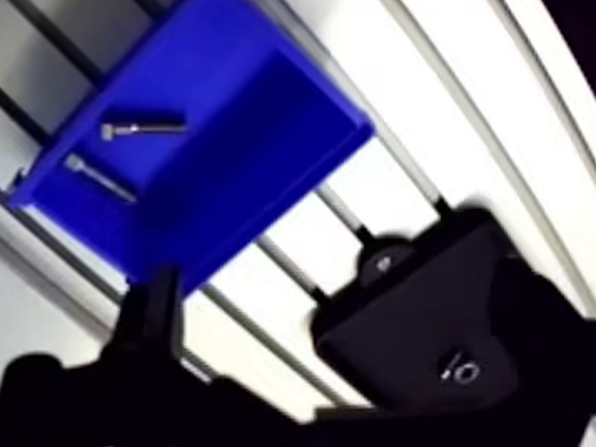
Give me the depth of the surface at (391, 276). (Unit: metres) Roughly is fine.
The surface at (391, 276) sits about 0.41 m away.
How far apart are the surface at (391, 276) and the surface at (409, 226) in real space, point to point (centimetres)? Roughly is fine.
Estimated: 3 cm.
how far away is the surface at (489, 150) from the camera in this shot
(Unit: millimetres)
386 mm.
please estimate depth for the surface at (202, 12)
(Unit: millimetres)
It's 320 mm away.
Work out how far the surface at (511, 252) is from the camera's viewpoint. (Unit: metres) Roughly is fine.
Somewhere near 0.42 m.
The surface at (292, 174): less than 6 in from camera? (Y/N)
N
